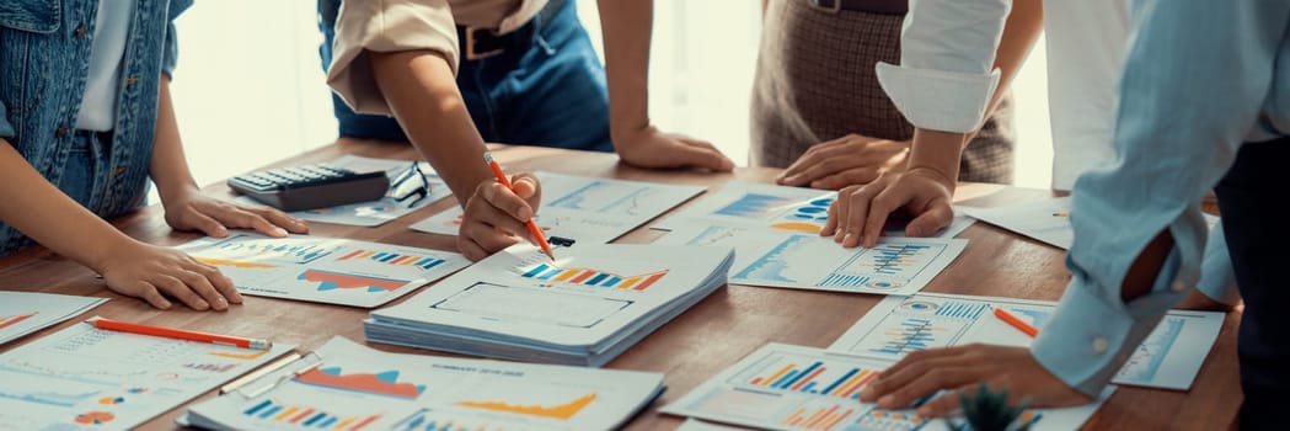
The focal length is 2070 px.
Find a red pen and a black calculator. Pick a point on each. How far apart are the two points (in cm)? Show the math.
Red pen: at (181, 334), depth: about 172.6 cm
Black calculator: at (311, 186), depth: about 214.6 cm
Gap across the image: about 13.6 cm
Depth gap = 214.6 - 172.6 = 42.0 cm
Distance = sqrt(gap across the image^2 + depth gap^2) = sqrt(13.6^2 + 42.0^2) = 44.1 cm
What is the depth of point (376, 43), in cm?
216.7
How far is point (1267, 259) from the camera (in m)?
1.537
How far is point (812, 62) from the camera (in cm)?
249.1
